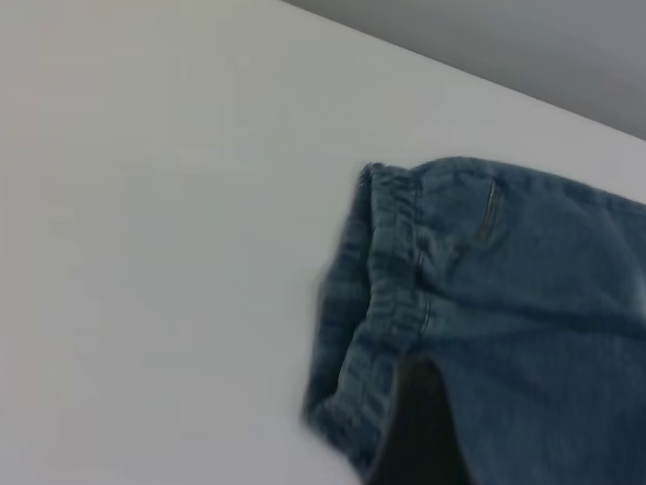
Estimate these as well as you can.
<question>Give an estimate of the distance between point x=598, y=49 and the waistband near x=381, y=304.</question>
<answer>0.424 m</answer>
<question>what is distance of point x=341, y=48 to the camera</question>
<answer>0.676 m</answer>
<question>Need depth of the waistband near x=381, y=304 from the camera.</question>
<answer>0.514 m</answer>
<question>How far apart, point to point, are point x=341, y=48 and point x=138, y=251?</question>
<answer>0.313 m</answer>
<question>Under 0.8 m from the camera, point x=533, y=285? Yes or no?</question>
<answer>Yes</answer>
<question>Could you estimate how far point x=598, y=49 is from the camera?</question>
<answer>0.737 m</answer>
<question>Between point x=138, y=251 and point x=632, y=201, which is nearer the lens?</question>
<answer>Point x=138, y=251</answer>
